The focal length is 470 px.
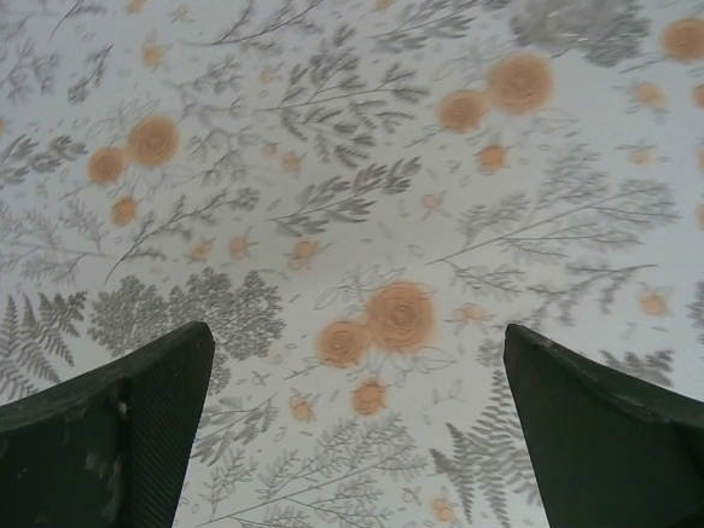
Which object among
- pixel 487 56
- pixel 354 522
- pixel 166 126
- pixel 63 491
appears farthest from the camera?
pixel 166 126

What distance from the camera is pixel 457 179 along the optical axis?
312mm

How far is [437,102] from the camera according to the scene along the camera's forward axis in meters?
0.320

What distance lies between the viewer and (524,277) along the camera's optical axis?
299mm

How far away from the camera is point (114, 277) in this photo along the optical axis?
342mm

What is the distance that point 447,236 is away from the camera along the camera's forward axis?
1.013 ft

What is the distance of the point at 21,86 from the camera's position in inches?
14.71

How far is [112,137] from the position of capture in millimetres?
355

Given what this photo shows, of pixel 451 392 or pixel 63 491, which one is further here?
pixel 451 392

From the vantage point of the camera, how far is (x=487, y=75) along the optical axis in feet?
1.042

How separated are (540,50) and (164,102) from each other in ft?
0.879

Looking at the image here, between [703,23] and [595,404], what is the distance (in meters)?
0.327

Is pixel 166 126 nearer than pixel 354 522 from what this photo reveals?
No

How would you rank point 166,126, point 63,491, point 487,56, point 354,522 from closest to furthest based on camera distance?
1. point 63,491
2. point 354,522
3. point 487,56
4. point 166,126

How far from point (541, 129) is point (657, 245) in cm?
10.2

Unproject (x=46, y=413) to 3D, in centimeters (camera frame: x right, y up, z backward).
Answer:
(-4.7, -2.3, -7.2)

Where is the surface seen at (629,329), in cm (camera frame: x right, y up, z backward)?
(16.9, -4.0, -28.6)

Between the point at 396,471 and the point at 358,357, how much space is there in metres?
0.076

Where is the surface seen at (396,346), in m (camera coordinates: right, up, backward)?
(0.029, -0.053, -0.306)

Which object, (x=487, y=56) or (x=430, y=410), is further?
(x=487, y=56)

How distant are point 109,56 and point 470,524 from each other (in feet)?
1.379

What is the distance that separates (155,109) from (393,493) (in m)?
0.318

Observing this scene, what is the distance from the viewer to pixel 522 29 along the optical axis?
1.043ft
